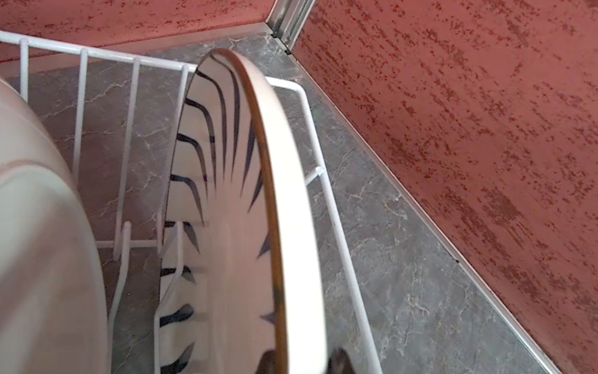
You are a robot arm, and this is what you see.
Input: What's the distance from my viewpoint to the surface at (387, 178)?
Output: Roughly 426 mm.
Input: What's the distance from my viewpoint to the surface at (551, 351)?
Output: Roughly 460 mm.
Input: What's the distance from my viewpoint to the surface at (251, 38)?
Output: Roughly 446 mm.
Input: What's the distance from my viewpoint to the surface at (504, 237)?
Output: Roughly 446 mm.
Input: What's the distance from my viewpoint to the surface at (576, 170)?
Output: Roughly 373 mm.
